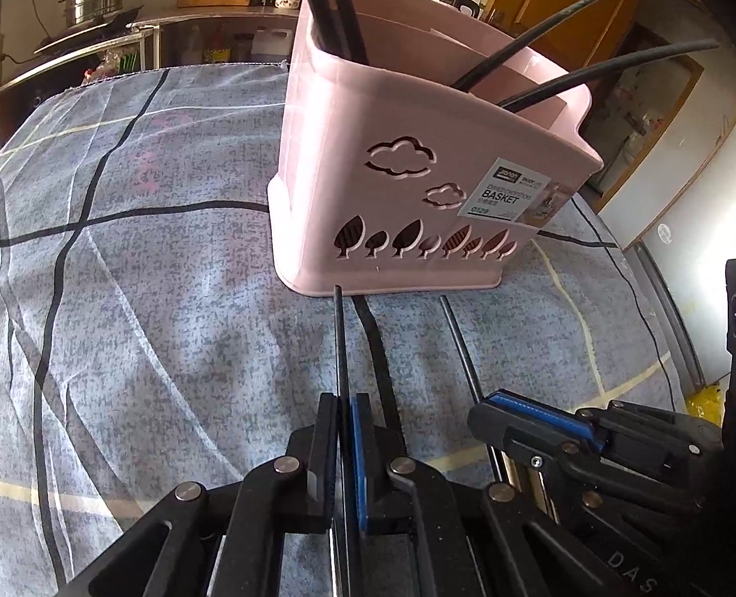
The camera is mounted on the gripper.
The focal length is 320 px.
Input: How far is pixel (213, 473) from me, looking through this camera? Tell me briefly.
Output: Pixel (213, 473) is at a depth of 95 mm.
Input: How far is the pink basket at (402, 176) from me, looking through this camera? Answer in a sentence.
Output: The pink basket at (402, 176) is at a depth of 109 mm.
Input: How far is the table at (144, 295) from me, looking through this camera? Tell me briefly.
Output: The table at (144, 295) is at a depth of 122 mm.
Input: How far is pixel (233, 200) from me, looking through this camera? Tell me briefly.
Output: Pixel (233, 200) is at a depth of 169 mm.
Input: How far is pixel (442, 454) from me, looking through this camera? Tell me briefly.
Output: Pixel (442, 454) is at a depth of 127 mm.
Input: How far is pixel (567, 407) from me, looking through this camera? Tell me briefly.
Output: Pixel (567, 407) is at a depth of 162 mm.
Input: From this vantage point, how far off is pixel (164, 455)? Tell me briefly.
Output: Judging by eye, pixel (164, 455) is 91 mm from the camera.
Input: How far away does pixel (412, 498) sit from the point where this was shot? Answer in a sentence.
Output: Relative to the camera, pixel (412, 498) sits at a depth of 66 mm.
